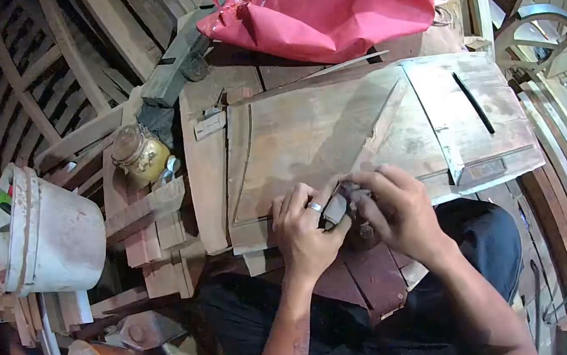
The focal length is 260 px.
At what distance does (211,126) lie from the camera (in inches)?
19.44

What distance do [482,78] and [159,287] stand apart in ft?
2.903

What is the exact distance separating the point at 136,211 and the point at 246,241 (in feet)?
1.029

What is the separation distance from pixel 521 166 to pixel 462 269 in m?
0.240

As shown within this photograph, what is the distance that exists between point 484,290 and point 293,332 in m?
0.271

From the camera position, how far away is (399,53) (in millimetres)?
454

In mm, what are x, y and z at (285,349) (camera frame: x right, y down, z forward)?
(-1, 250, 319)

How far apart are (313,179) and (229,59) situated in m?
0.366

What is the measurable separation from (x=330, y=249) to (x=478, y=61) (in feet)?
1.587

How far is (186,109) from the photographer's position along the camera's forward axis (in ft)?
1.757

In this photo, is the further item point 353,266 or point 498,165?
point 353,266

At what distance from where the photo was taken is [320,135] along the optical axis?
1.340 feet

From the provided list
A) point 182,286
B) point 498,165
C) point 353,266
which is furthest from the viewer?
point 353,266

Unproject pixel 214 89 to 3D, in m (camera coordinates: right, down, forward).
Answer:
(-0.154, -0.194, 0.536)

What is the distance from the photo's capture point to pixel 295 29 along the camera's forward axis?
0.391 metres

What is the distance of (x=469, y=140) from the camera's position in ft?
1.129

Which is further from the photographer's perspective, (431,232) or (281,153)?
(281,153)

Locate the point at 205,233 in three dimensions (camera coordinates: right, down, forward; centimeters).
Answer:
(-13.8, 9.7, 43.7)

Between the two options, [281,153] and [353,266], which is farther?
[353,266]

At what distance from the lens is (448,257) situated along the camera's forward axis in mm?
261

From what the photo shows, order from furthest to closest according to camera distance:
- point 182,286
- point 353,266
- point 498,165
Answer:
1. point 353,266
2. point 182,286
3. point 498,165

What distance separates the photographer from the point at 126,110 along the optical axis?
74.7 cm

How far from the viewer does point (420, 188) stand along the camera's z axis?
0.893 ft
